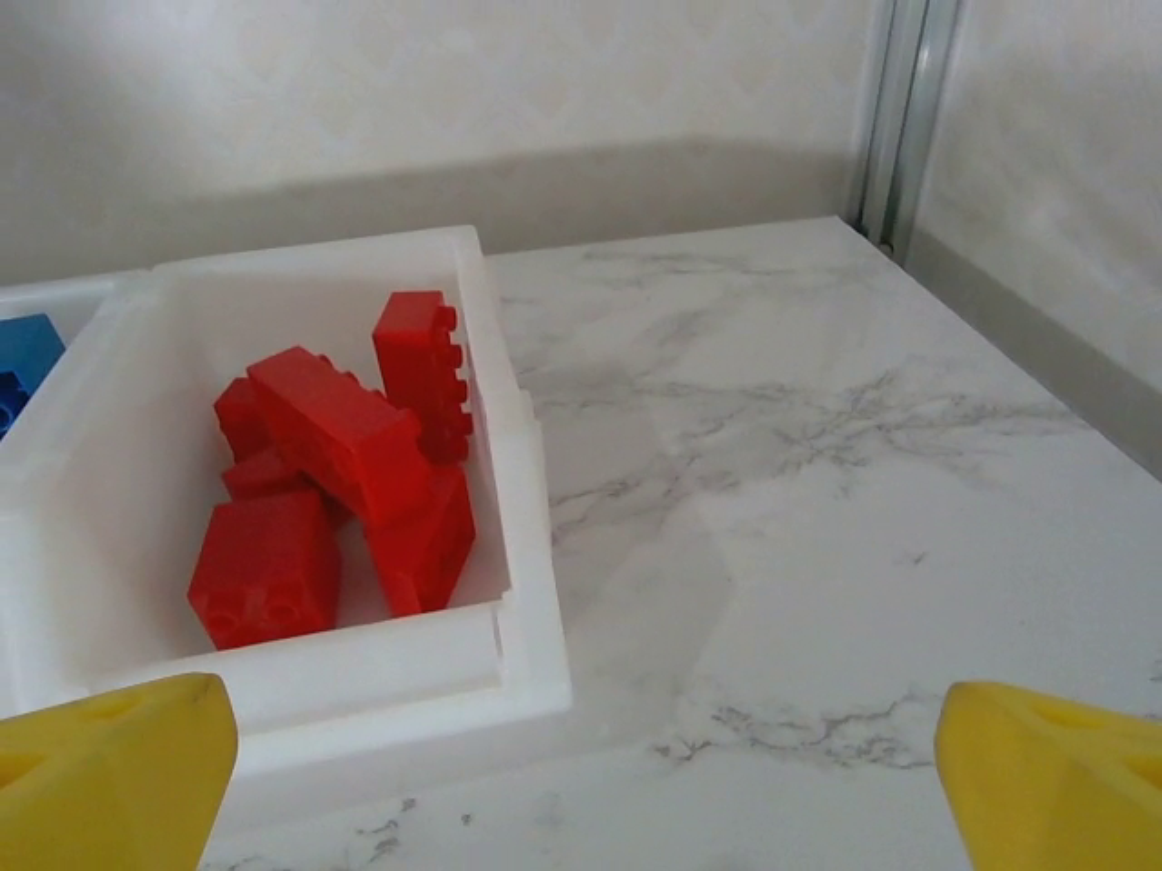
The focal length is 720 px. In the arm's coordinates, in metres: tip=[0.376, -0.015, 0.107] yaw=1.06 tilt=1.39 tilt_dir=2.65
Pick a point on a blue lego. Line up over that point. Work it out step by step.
Blue lego: pixel (22, 354)
Spot straight below the gripper: below the picture
Gap right in the picture ≈ -0.178 m
Gap up in the picture ≈ 0.139 m
Picture right, in the arm's axes = (cos(yaw), sin(yaw)) = (cos(1.06), sin(1.06)) = (0.489, 0.872)
Picture up, in the arm's axes = (-sin(yaw), cos(yaw)) = (-0.872, 0.489)
Move = gap right · picture right + gap up · picture up = -0.178 · (0.489, 0.872) + 0.139 · (-0.872, 0.489) = (-0.208, -0.087) m
Target = tip + move = (0.376, -0.015) + (-0.208, -0.087) = (0.168, -0.102) m
Distance to move = √((-0.208)² + (-0.087)²) = 0.225 m
Lined up already (within 0.02 m)? 0.225 ≥ 0.02, so no
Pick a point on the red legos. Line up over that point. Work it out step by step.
Red legos: pixel (336, 479)
Spot straight below the gripper: below the picture
Gap right in the picture ≈ -0.076 m
Gap up in the picture ≈ 0.107 m
Picture right, in the arm's axes = (cos(yaw), sin(yaw)) = (cos(1.06), sin(1.06)) = (0.489, 0.872)
Picture up, in the arm's axes = (-sin(yaw), cos(yaw)) = (-0.872, 0.489)
Move = gap right · picture right + gap up · picture up = -0.076 · (0.489, 0.872) + 0.107 · (-0.872, 0.489) = (-0.130, -0.014) m
Target = tip + move = (0.376, -0.015) + (-0.130, -0.014) = (0.246, -0.029) m
Distance to move = √((-0.130)² + (-0.014)²) = 0.131 m
Lined up already (within 0.02 m)? 0.131 ≥ 0.02, so no
